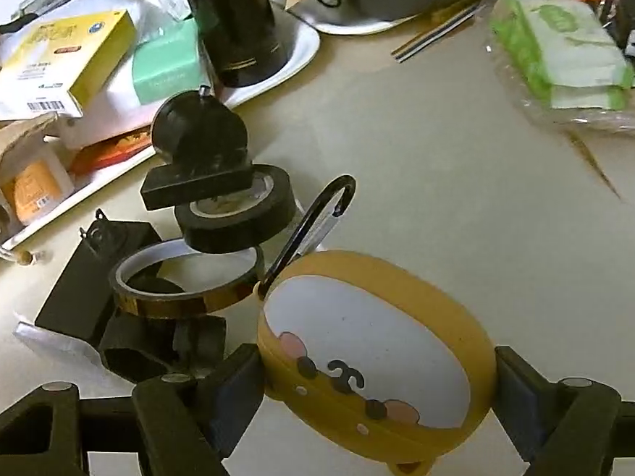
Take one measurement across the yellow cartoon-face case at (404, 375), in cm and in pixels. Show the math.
True size: about 5.8 cm
Opposite edges: (265, 298), (481, 418)
Size in the image = sqrt((481 - 265)^2 + (418 - 298)^2) = 247 px
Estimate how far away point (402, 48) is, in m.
0.426
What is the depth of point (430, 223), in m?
0.306
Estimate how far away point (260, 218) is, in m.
0.293
